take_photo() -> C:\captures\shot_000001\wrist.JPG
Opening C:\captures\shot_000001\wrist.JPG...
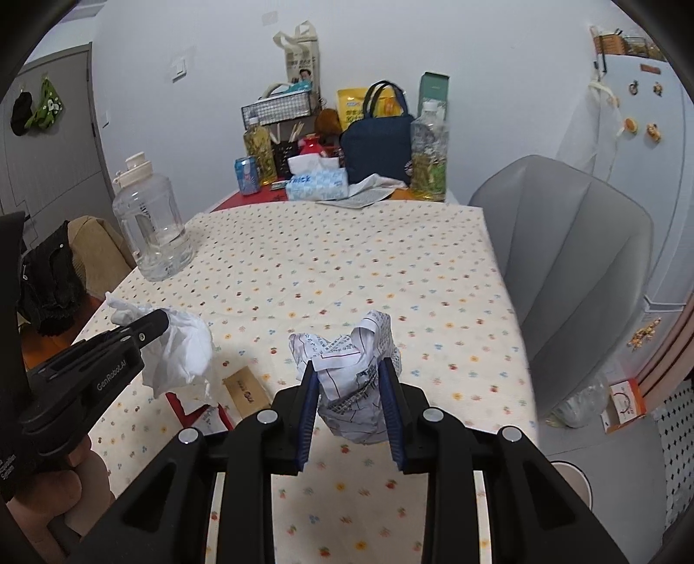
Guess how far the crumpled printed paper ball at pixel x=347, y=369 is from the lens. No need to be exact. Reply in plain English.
The depth is 119 mm.
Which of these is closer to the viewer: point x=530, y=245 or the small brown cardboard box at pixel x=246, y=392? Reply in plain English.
That would be the small brown cardboard box at pixel x=246, y=392.
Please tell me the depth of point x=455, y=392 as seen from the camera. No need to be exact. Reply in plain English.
It's 214 mm away.
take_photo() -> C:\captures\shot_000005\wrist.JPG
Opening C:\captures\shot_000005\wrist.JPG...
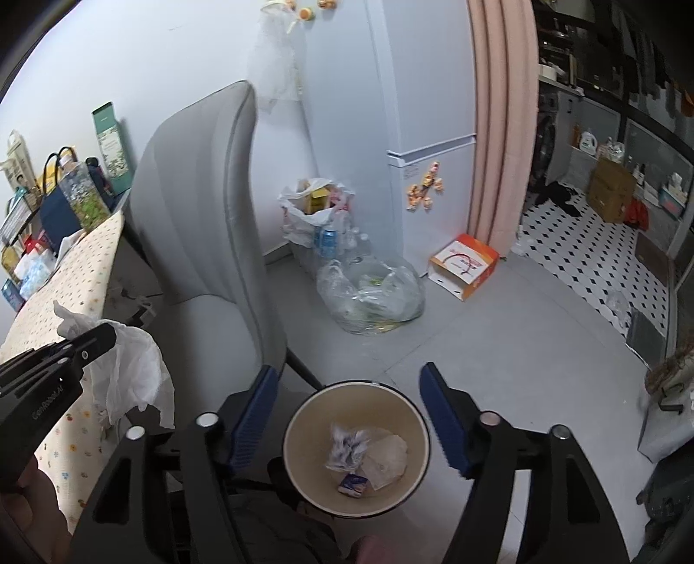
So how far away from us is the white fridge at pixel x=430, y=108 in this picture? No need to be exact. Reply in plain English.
Looks like 629 mm.
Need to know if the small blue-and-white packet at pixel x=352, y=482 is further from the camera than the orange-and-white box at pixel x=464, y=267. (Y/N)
N
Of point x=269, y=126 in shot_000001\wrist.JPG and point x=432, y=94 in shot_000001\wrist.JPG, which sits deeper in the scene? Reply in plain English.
Point x=269, y=126 in shot_000001\wrist.JPG, I'd say.
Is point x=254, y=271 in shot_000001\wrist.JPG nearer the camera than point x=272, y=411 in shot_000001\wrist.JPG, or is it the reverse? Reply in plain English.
Should be point x=272, y=411 in shot_000001\wrist.JPG.
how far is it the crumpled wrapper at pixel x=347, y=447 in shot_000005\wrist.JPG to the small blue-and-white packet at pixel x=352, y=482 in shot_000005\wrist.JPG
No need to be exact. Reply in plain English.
Straight line: 91 mm.
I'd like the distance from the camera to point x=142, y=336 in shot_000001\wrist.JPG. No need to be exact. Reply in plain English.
I'd estimate 138 mm.
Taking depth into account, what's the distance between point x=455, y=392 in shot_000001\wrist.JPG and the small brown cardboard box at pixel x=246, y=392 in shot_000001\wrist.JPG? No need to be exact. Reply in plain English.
Roughly 179 mm.
